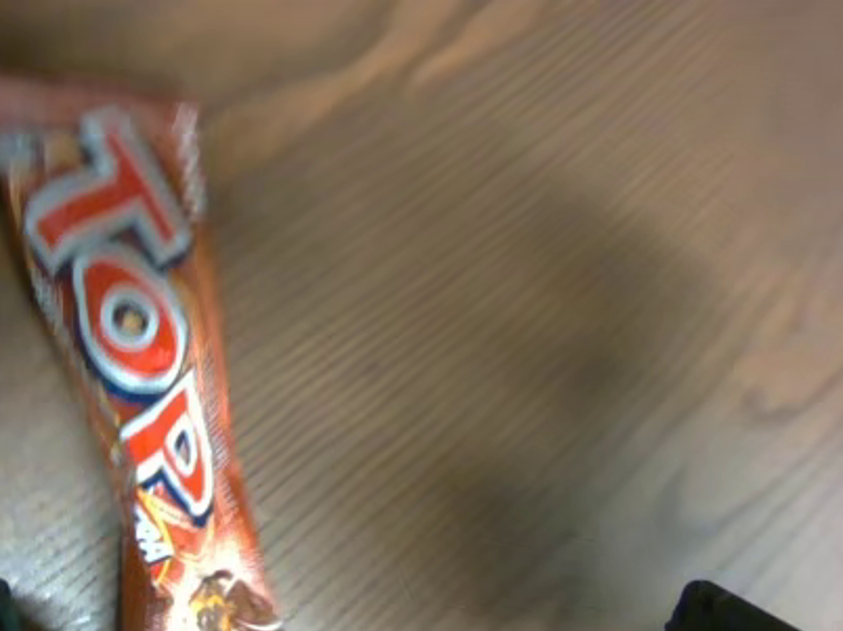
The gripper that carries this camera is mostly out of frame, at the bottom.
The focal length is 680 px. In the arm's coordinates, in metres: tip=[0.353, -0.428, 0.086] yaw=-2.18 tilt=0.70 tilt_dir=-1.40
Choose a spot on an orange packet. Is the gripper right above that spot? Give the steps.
Orange packet: pixel (87, 145)
Where the gripper would land: (186, 537)
Gap right in the picture ≈ -0.021 m
Gap up in the picture ≈ 0.081 m
Picture right, in the arm's axes = (cos(yaw), sin(yaw)) = (cos(-2.18), sin(-2.18)) = (-0.572, -0.820)
Picture up, in the arm's axes = (-sin(yaw), cos(yaw)) = (0.820, -0.572)
Move = gap right × picture right + gap up × picture up = -0.021 × (-0.572, -0.820) + 0.081 × (0.820, -0.572) = (0.078, -0.029) m
Target = tip + move = (0.353, -0.428) + (0.078, -0.029) = (0.431, -0.457) m
Length of the move = √(0.078² + (-0.029)²) = 0.083 m
Lined up (within 0.02 m)? 0.083 ≥ 0.02, so no
